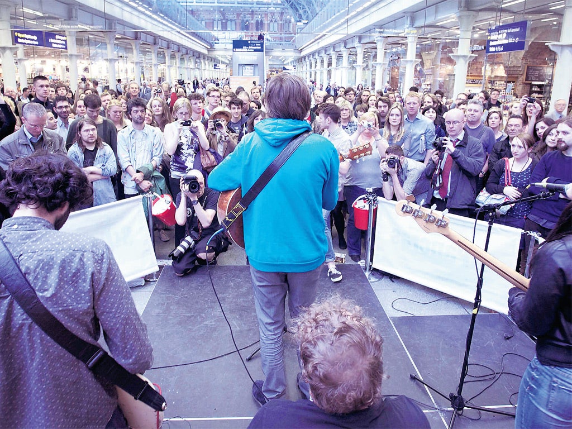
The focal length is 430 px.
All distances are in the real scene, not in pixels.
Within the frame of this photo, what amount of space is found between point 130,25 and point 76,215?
535 inches

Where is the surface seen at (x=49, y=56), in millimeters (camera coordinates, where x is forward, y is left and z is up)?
(14766, 8174, 5485)

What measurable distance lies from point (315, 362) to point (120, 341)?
2.18 ft

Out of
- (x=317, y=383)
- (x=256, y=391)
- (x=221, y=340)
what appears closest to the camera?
(x=317, y=383)

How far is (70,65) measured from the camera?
1548cm

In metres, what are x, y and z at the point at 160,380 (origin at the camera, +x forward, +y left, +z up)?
(2.81, 0.83, -1.09)

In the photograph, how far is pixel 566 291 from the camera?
144cm

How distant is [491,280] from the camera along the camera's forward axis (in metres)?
3.71

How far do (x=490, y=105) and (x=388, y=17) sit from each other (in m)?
7.80

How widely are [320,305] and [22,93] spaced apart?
1426 centimetres

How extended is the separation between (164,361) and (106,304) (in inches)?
73.1

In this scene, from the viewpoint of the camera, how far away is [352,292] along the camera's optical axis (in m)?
4.07

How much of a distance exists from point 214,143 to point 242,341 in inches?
86.5

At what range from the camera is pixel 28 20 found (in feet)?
40.0

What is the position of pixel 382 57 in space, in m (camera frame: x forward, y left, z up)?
(19.45, -4.40, 7.18)

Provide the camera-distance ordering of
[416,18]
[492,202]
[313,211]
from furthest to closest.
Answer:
[416,18] → [492,202] → [313,211]

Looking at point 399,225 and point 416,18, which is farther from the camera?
point 416,18

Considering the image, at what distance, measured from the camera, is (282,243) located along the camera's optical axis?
2.15 m

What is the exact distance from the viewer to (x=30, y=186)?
1312 millimetres

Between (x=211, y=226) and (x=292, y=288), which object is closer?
(x=292, y=288)

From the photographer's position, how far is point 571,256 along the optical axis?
1.42m

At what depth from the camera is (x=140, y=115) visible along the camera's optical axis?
4.82 m

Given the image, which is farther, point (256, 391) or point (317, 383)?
point (256, 391)
